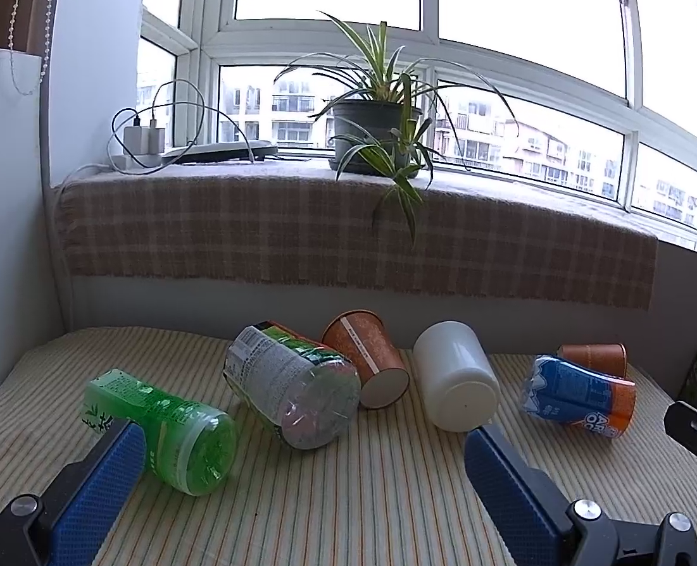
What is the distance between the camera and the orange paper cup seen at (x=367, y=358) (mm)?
341
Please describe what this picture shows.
The picture shows several containers lying on a striped surface in front of a cloth-covered window ledge, with parts of grippers visible at the lower edges and buildings outside the window.
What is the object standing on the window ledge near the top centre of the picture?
It is a potted plant with long, narrow leaves.
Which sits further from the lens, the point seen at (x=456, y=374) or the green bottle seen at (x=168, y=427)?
point seen at (x=456, y=374)
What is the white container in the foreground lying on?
The white container is lying on a striped fabric surface.
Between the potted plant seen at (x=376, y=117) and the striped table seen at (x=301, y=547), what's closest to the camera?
striped table
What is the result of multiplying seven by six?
The result of multiplying seven by six is forty-two.
